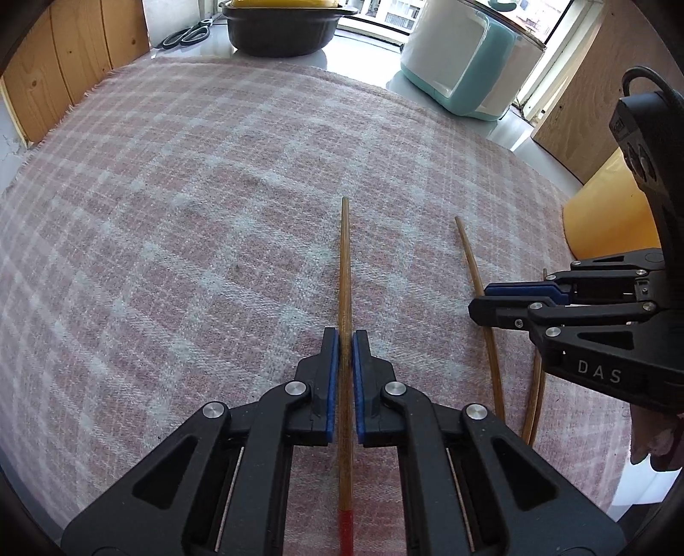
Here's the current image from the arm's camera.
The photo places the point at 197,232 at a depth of 13.8cm.
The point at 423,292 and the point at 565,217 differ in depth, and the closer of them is the point at 423,292.
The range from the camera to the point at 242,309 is 12.7cm.
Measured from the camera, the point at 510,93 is 22.4cm away.
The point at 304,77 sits 22.5cm from the camera.
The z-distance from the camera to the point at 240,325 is 12.4cm.
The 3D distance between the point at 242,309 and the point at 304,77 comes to 24.7cm.
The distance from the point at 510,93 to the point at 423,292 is 29.3cm.
